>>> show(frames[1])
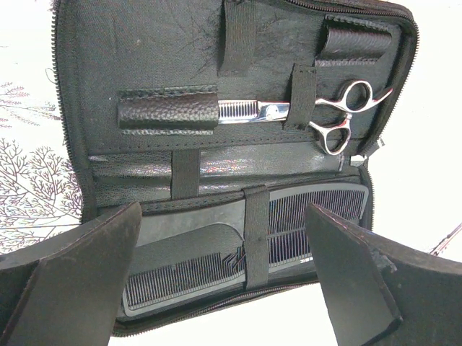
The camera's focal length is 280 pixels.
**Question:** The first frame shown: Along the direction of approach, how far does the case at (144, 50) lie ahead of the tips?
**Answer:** That'd be 2in.

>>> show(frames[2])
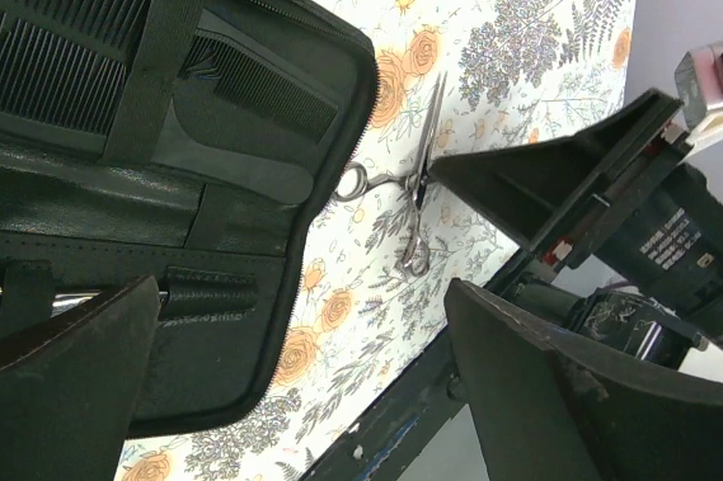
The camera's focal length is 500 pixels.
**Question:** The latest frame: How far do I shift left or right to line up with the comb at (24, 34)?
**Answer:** Close to 3in left.

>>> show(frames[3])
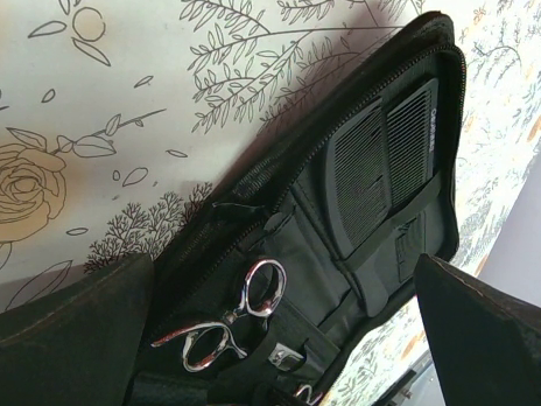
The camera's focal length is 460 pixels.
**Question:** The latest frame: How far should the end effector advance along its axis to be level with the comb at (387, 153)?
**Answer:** 3in from the fingertips.

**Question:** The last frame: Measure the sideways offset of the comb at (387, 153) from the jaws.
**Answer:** It comes to 2in right.

